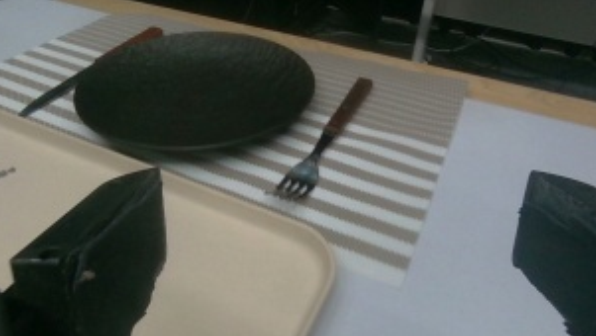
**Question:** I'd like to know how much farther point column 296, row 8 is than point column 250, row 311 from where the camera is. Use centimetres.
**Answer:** ~166.2 centimetres.

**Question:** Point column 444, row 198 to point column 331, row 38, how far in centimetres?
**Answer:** ~182.2 centimetres.

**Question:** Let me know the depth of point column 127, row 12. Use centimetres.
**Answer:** ~57.2 centimetres.

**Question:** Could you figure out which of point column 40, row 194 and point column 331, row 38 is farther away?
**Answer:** Point column 331, row 38.

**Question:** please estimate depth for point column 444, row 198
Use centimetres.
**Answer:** ~30.9 centimetres.

